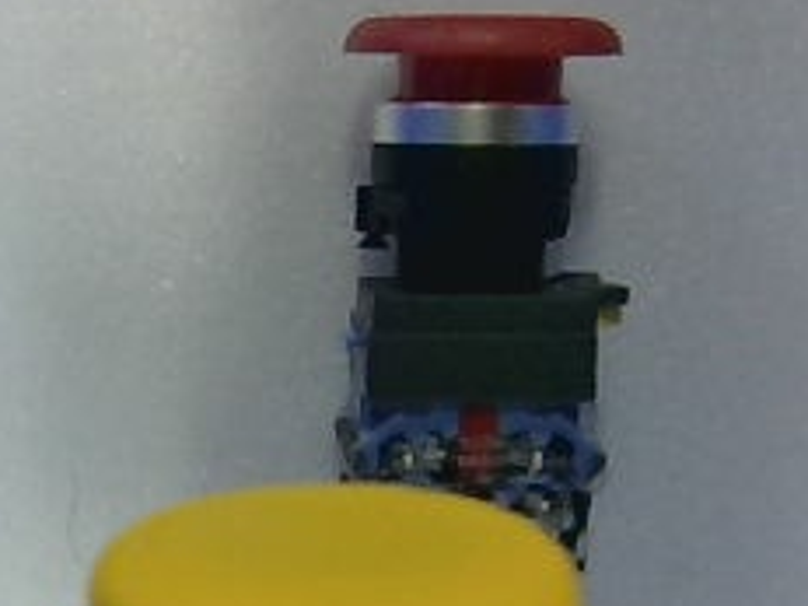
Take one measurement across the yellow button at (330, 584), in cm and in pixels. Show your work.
Actual size ≈ 4.1 cm
Edge pixels: (96, 577), (582, 593)
Apparent size = √((582 − 96)² + (593 − 577)²) = 486 px
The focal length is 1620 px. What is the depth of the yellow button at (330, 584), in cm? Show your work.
Distance = focal length × actual size ÷ apparent size = 1620 × 4.1 ÷ 486 = 13.7 cm
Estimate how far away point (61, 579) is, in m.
0.264
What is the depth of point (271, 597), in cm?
13.3
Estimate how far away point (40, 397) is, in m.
0.259
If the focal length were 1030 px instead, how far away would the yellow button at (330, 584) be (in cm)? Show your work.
Distance = focal length × actual size ÷ apparent size = 1030 × 4.1 ÷ 486 = 8.7 cm
